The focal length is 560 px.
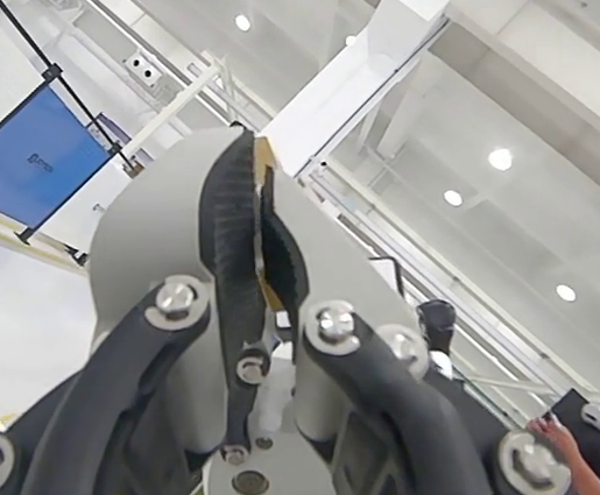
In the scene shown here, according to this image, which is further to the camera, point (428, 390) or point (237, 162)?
point (237, 162)

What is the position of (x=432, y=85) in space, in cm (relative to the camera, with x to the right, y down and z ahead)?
(141.5, -171.6, 582.8)

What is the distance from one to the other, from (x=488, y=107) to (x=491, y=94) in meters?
0.150

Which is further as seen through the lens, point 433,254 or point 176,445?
point 433,254

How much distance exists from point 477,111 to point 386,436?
6.097m

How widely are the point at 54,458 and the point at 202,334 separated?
3.1 centimetres

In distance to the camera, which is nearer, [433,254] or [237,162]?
[237,162]

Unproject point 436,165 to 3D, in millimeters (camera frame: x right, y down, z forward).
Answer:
(1645, -984, 6735)

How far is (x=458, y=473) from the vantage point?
7.7 centimetres

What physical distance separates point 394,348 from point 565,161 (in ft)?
19.478

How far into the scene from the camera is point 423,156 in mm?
6785

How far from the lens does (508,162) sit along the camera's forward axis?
19.288ft

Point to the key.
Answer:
(266, 155)

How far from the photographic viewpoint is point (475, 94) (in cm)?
559.8

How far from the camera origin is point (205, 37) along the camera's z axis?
6864mm

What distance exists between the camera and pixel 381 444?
0.086 metres

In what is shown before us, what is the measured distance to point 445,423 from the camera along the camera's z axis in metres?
0.084

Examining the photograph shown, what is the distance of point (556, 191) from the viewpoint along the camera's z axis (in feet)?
18.810
